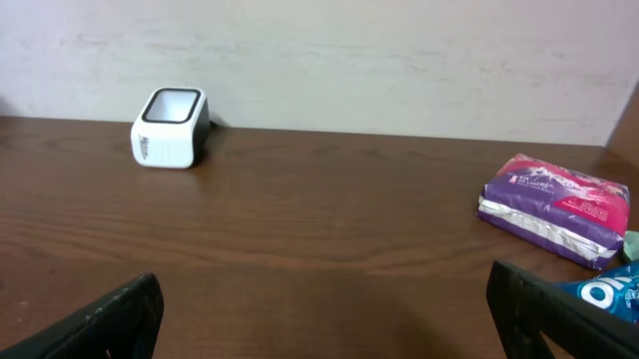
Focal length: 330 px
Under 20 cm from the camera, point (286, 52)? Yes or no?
no
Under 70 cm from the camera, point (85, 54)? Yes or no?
yes
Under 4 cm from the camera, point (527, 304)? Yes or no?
no
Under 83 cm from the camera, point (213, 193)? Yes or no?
yes
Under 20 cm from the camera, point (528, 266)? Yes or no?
no
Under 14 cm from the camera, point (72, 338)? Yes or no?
yes
